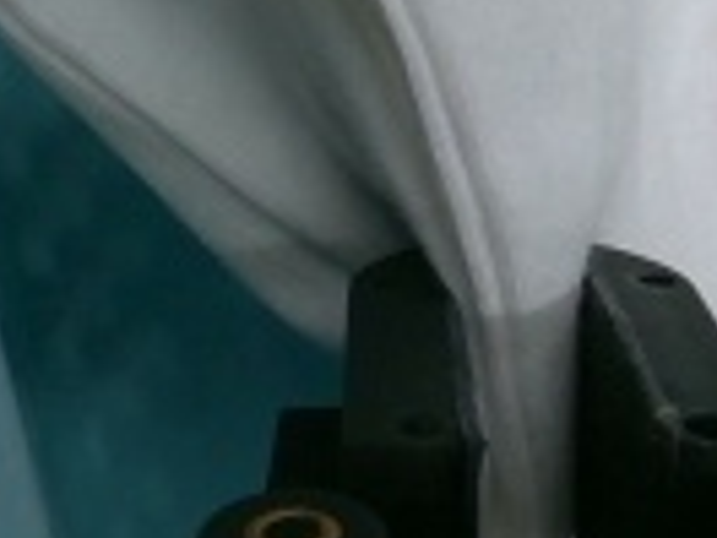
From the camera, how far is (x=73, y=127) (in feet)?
0.607

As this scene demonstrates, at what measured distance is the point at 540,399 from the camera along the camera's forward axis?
0.085 m

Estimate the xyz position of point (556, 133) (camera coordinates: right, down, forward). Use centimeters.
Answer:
(1.4, -1.0, 8.3)

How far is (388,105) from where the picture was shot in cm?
8.0

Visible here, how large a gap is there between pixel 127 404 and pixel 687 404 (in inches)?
5.07

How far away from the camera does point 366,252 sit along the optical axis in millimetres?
93

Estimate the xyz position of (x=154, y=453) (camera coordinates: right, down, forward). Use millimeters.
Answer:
(-32, 29, 186)

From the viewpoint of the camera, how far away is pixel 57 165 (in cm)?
18.4

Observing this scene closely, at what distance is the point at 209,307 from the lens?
0.190 meters

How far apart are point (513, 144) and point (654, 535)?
28 millimetres

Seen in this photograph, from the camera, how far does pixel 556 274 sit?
0.084 metres

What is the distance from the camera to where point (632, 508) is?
73 mm

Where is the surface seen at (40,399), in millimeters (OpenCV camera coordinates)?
(-48, 20, 182)

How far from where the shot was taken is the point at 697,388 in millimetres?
72
